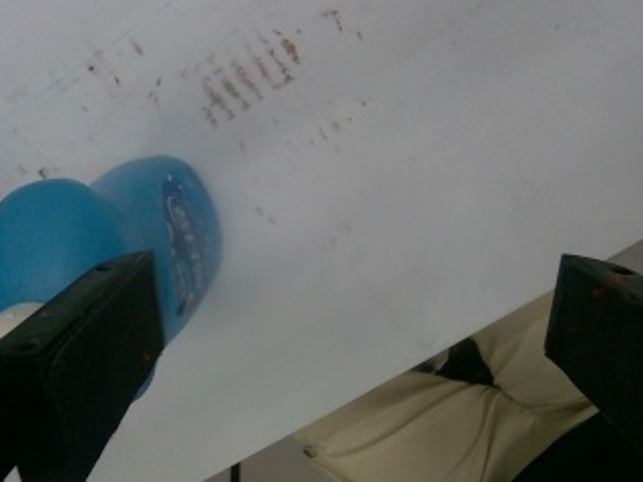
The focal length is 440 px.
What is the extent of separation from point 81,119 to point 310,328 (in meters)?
0.207

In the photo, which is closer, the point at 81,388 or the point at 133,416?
the point at 81,388

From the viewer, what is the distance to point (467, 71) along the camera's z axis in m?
0.287

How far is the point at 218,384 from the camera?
324mm

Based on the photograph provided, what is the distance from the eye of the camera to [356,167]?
0.969ft

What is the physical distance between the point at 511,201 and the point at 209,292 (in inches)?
8.74

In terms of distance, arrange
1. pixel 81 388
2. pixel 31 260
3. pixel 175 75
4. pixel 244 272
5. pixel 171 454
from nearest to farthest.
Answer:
pixel 81 388
pixel 31 260
pixel 175 75
pixel 244 272
pixel 171 454

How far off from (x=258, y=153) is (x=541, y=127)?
19.3 centimetres

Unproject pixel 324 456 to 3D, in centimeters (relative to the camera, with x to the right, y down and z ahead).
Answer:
(0.3, 24.2, 48.7)

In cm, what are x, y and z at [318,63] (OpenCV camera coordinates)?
(-0.2, -11.3, 27.7)

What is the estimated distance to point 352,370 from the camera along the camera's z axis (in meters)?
0.331

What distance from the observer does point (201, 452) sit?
13.31 inches

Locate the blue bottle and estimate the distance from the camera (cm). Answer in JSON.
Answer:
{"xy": [99, 242], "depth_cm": 13.9}

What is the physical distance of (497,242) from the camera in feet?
1.040

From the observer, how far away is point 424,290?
32.1cm

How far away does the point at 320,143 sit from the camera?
0.289m

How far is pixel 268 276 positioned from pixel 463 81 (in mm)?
185

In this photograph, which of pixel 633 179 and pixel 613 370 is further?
pixel 633 179
